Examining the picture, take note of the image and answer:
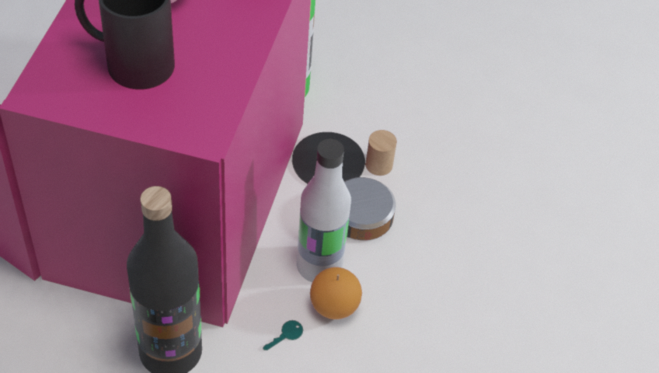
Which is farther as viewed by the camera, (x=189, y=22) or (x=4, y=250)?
(x=4, y=250)

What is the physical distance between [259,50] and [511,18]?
64.7 centimetres

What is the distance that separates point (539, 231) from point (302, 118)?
14.25 inches

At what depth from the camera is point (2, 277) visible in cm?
141.5

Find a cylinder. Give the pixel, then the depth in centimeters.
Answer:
(381, 152), 151.3 centimeters

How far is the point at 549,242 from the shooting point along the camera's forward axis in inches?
59.07

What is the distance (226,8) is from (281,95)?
14.6 cm

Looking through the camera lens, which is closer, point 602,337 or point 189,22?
point 189,22

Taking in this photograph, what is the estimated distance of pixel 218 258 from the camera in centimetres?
127.3

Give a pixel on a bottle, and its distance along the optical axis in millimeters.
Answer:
(323, 214), 1325 millimeters

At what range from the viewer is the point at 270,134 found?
1.364 m

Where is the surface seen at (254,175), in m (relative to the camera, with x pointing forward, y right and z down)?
(1.328, -0.088, -0.013)

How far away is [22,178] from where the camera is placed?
125.3cm

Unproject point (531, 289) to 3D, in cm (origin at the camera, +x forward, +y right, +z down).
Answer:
(145.2, 25.9, 13.2)

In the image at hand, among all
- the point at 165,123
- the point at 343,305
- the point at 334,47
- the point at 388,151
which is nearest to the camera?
the point at 165,123

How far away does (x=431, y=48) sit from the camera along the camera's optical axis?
67.37 inches

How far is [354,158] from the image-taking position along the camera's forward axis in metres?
1.564

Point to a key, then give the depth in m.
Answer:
(287, 333), 1.386 m

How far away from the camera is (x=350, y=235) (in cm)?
147.4

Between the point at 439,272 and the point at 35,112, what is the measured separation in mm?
566

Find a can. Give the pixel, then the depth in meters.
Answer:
(369, 209), 1.472 meters
